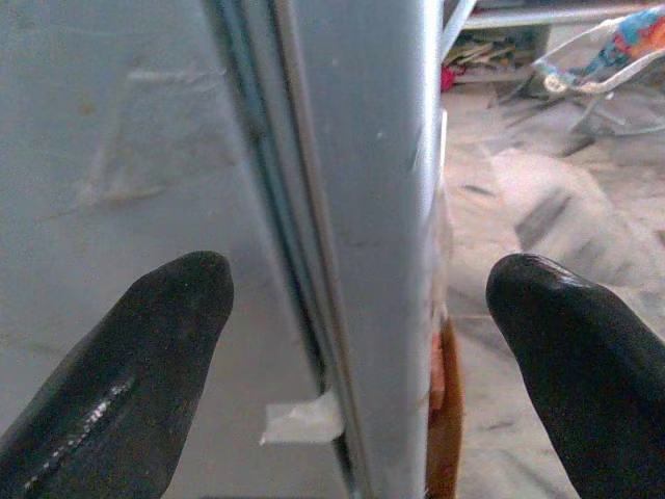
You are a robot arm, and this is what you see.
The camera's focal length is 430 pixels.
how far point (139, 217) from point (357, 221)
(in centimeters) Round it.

Measured in 3D, the distance from point (139, 217) to point (357, 221) is 6 centimeters.

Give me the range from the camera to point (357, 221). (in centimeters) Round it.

Measured from the camera, point (357, 221) is 10 centimeters away.

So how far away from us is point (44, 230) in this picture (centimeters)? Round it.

From where the picture was taken, point (44, 230) is about 12 centimeters away.

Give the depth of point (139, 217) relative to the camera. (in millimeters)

Point (139, 217) sits 112 millimeters from the camera.

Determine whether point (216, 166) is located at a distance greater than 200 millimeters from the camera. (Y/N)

N.

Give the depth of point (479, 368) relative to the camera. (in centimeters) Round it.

Measured from the camera, point (479, 368) is 92 centimeters away.

